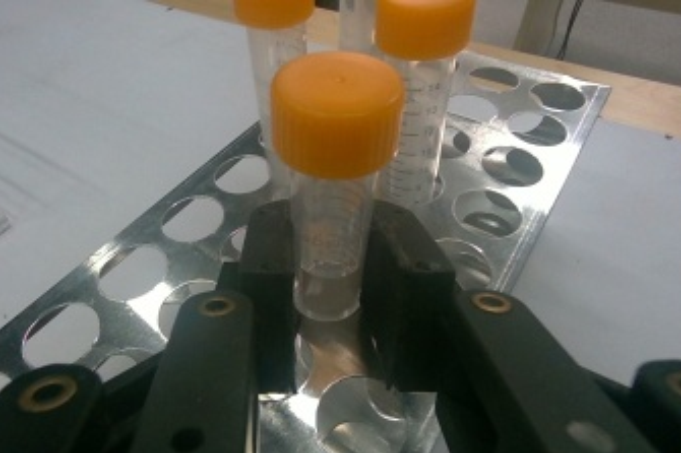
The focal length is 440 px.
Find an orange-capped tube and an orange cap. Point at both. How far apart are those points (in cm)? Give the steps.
Orange-capped tube: pixel (336, 98), depth ≈ 6.0 cm
Orange cap: pixel (421, 25), depth ≈ 9.2 cm
Gap in the image plane ≈ 3.3 cm
Depth gap = 9.2 - 6.0 = 3.2 cm
Distance = √(gap in the image plane² + depth gap²) = √(3.3² + 3.2²) = 4.6 cm
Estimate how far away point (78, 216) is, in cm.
24.1
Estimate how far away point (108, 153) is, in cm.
27.5
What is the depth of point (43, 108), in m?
0.31
